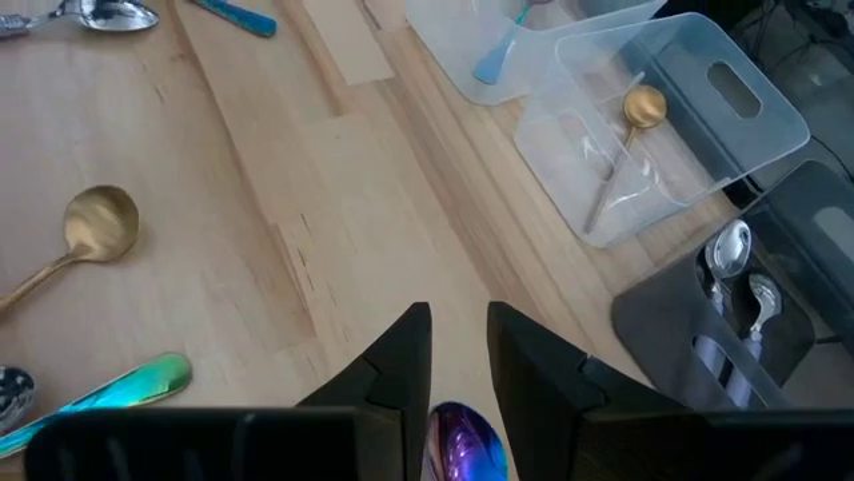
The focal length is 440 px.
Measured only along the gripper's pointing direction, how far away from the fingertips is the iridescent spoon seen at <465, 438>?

The iridescent spoon seen at <465, 438> is 6.7 cm ahead.

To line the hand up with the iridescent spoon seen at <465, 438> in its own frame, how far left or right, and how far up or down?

The sideways and vertical offset from the gripper's axis to the iridescent spoon seen at <465, 438> is 0.9 cm right and 10.6 cm down.

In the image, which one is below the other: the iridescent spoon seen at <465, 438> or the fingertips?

The iridescent spoon seen at <465, 438> appears below the fingertips in the image.

